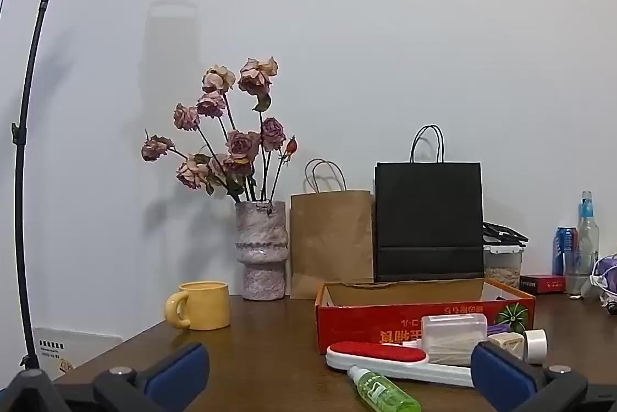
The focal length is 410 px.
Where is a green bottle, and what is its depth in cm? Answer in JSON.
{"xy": [387, 397], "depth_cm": 36.1}
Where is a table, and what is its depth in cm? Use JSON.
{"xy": [261, 373], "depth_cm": 49.9}
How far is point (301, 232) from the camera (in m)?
1.025
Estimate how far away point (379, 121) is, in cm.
104.2
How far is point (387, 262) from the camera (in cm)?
94.8
